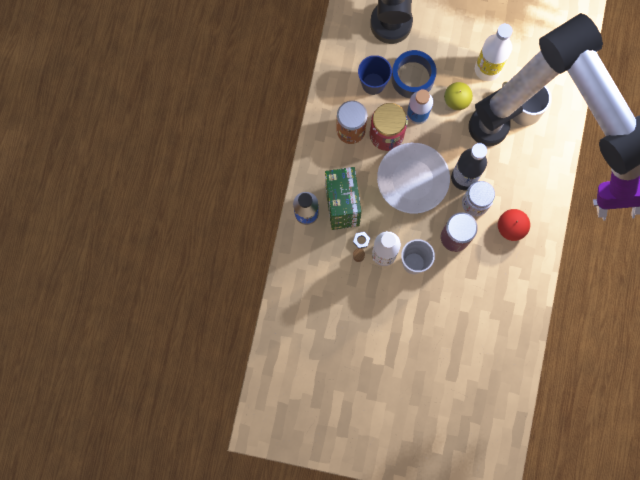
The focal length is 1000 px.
Operator: I need to know: is pixel <142, 310> nearer the camera than the plate seen at <413, 178> is? (Y/N)
Robot: N
Operator: What distance is the can seen at <459, 232> from the camera at? In meters, please. Leave out the unit.
Robot: 2.1
Operator: Is it pixel <304, 58> or pixel <418, 250> that's closer to the camera?
Robot: pixel <418, 250>
